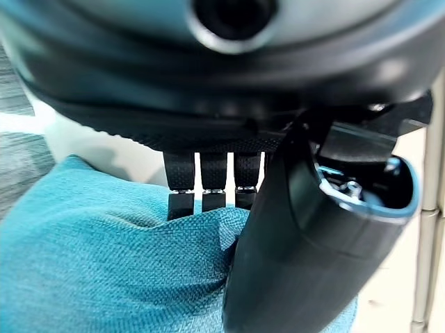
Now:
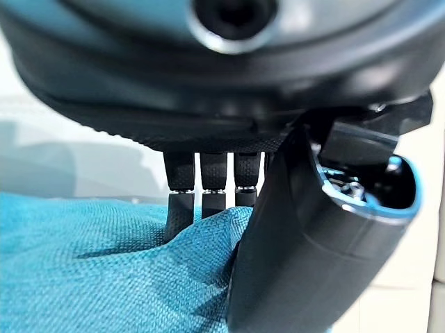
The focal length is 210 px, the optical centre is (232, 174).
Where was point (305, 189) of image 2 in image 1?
on the gripper
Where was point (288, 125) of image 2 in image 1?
on the gripper
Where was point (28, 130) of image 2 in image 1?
hidden
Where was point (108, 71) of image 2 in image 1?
on the gripper
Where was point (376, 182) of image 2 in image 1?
on the gripper
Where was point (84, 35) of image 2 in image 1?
on the gripper
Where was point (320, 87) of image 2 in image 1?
on the gripper
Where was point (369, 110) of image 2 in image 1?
on the gripper
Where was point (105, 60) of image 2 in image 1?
on the gripper
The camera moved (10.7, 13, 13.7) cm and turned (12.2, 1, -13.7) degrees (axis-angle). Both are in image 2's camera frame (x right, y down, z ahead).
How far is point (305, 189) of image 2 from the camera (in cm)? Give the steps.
Match in image 1: it moves with the camera, so can't triangulate
Depth ≈ 6.4 cm
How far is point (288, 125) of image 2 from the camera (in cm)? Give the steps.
Match in image 1: it moves with the camera, so can't triangulate
Depth ≈ 7.0 cm
